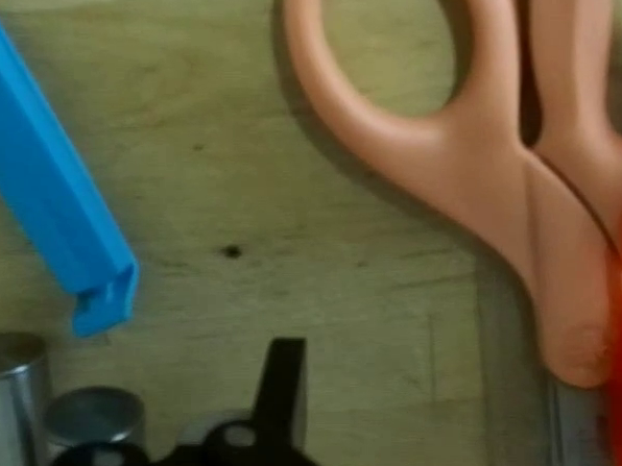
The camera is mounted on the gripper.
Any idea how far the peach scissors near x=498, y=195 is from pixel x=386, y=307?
approx. 3.5 cm
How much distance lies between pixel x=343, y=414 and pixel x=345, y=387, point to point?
approx. 0.7 cm
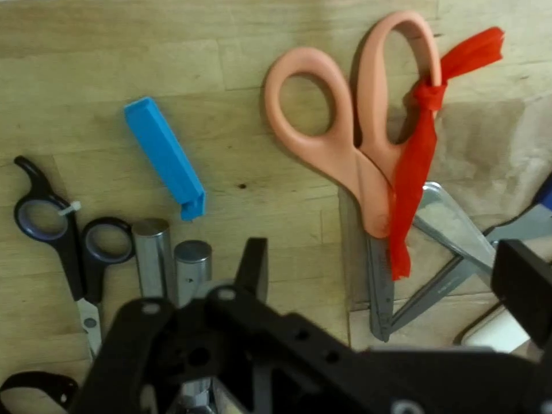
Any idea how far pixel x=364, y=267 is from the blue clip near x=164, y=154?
approx. 13.2 cm
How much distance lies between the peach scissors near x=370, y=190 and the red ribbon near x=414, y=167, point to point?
approx. 2.6 cm
